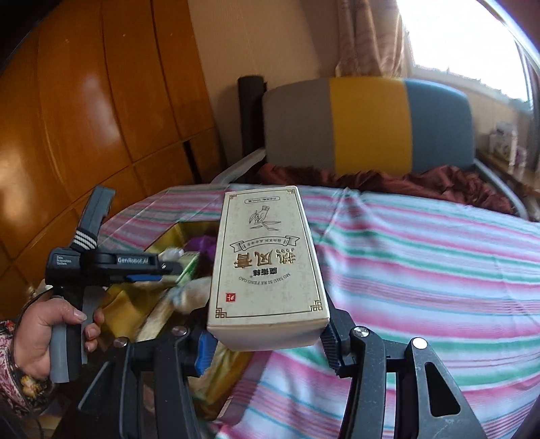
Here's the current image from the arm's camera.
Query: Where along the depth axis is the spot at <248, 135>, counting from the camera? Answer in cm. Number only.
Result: 112.8
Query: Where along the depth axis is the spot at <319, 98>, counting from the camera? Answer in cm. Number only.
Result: 82.7
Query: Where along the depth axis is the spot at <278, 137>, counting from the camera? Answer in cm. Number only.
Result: 100.4
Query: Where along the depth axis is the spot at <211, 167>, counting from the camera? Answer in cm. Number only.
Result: 138.9
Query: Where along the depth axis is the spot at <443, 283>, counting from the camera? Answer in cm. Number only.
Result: 21.2
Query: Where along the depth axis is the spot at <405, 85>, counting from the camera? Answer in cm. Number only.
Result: 60.5
